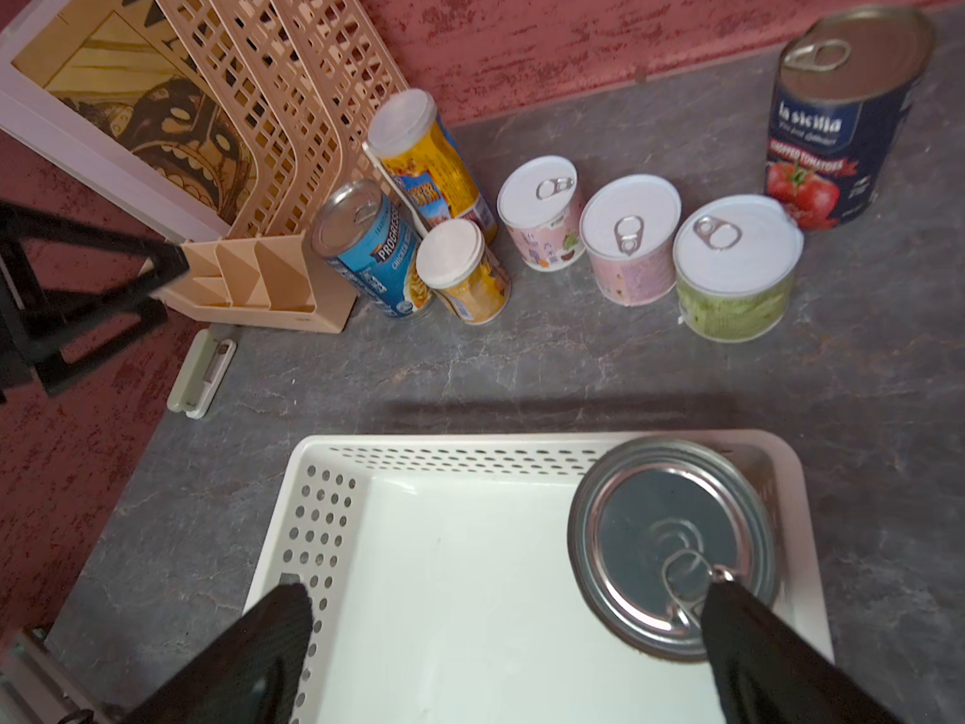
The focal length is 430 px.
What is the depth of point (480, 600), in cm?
31.6
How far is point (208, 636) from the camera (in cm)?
40.7
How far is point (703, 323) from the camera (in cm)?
31.5
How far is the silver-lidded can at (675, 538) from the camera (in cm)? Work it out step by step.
Real size ≈ 8.5 cm
Opposite edges: (591, 609), (746, 480)
Apparent size = √((746 - 591)² + (609 - 480)²) = 202 px
Depth = focal length · real size / apparent size = 430 · 8.5 / 202 = 18.1 cm
